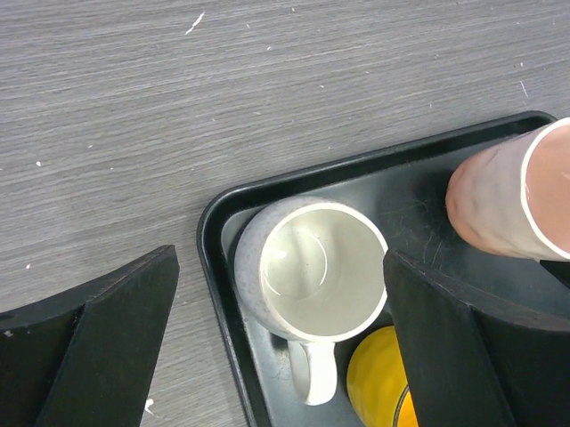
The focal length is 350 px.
The distance from the gripper fingertips to the black tray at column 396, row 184 is what, in inches?
Answer:
~7.3 in
Robot, how far are your fingertips from the cream-white cup at column 309, row 270, in inches?
Answer:
~4.9 in
